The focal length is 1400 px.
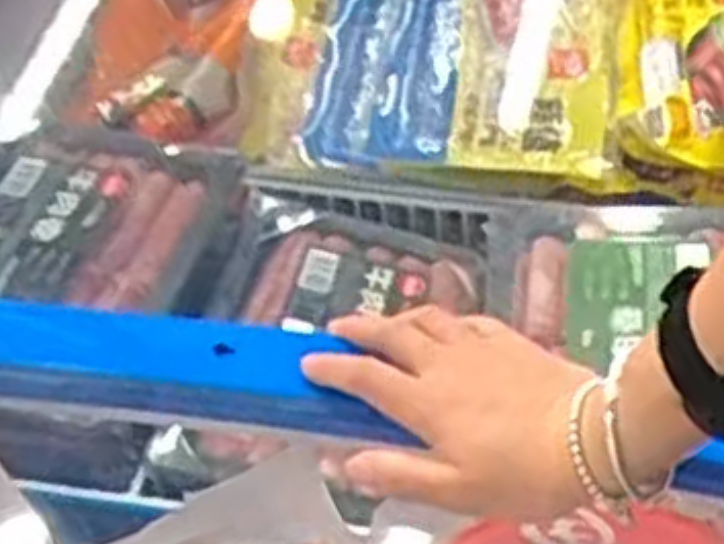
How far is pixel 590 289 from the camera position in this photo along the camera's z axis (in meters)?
0.862

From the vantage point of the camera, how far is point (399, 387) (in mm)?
632

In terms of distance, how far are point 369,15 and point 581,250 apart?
1.082ft

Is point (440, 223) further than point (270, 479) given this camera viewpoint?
Yes

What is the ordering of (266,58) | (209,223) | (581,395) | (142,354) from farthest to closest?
(266,58), (209,223), (142,354), (581,395)

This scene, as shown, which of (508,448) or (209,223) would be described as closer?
(508,448)

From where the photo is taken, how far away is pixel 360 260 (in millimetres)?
960

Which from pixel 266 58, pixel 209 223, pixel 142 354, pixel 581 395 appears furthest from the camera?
pixel 266 58

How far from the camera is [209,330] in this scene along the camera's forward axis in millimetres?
694

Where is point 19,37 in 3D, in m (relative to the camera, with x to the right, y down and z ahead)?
(-0.252, -0.173, 1.058)

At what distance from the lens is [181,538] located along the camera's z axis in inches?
28.56

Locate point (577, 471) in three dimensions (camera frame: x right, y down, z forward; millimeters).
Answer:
(93, 86, 604)

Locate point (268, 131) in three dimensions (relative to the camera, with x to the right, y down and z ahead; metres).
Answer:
(-0.069, -0.104, 1.049)

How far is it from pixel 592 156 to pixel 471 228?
0.101m

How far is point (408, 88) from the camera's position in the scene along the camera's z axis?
1055mm

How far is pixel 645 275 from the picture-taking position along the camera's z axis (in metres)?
0.860

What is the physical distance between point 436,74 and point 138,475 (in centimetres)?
39.3

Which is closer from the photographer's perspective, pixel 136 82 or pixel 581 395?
pixel 581 395

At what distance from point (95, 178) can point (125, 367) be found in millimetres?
276

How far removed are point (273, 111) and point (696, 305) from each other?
1.904 feet

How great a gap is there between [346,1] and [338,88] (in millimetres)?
111

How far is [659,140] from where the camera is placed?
971mm

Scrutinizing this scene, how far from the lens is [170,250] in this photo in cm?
95.1
